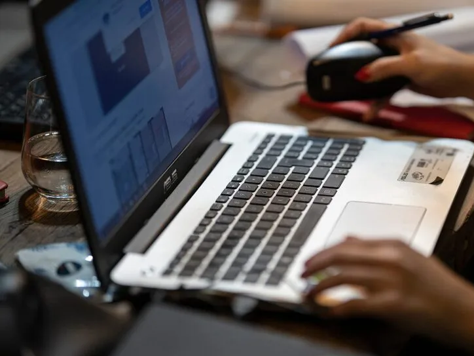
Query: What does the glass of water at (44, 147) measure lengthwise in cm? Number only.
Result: 11.6
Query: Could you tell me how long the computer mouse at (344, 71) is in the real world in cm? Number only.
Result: 10.8
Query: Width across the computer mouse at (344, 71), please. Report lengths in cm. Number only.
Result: 6.2
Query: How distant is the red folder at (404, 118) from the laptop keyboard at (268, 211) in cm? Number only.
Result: 26.2
